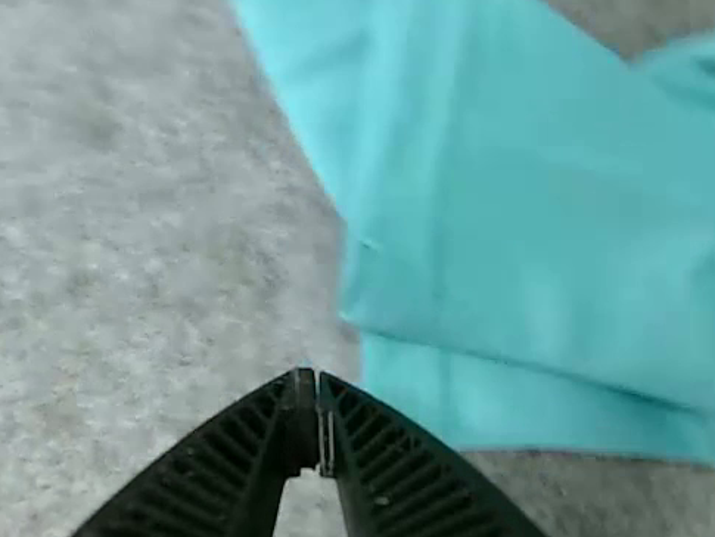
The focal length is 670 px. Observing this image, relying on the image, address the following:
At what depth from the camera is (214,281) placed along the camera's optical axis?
162 millimetres

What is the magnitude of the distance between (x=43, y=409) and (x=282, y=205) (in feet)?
0.254

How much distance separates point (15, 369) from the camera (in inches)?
6.38

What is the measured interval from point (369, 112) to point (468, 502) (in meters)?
0.089

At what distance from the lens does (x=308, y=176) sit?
16.0 cm

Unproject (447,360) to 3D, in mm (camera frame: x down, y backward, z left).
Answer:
(22, -162, -22)

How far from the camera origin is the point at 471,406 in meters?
0.161

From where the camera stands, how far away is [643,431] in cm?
16.6

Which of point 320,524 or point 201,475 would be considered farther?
point 320,524

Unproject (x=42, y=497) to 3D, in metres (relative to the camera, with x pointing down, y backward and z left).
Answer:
(0.058, -0.167, 0.079)

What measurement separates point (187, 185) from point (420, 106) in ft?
0.188

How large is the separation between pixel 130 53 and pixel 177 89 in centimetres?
1.3

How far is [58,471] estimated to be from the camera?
0.166m

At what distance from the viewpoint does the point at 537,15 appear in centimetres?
15.0

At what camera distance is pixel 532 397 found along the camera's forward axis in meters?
0.162

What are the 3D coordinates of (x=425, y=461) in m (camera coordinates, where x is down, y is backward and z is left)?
(0.029, -0.102, -0.010)

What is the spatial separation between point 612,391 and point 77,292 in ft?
0.430

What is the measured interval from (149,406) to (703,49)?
15.8 centimetres

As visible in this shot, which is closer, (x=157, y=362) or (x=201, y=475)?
(x=201, y=475)

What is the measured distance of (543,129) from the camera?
15.4cm

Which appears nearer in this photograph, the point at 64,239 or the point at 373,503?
the point at 373,503
